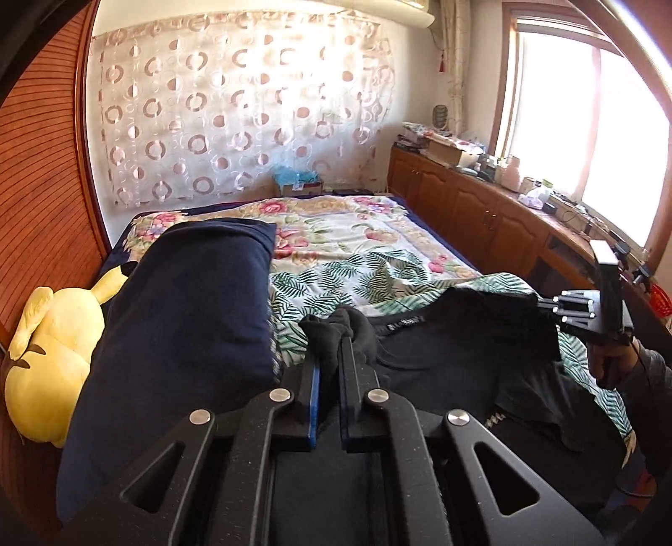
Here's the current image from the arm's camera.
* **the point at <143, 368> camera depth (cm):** 14.6
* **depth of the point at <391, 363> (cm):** 27.1
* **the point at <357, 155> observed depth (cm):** 189.1
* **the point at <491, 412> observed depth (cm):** 22.0
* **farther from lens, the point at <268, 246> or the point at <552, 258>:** point at <552, 258>
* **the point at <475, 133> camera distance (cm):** 157.3
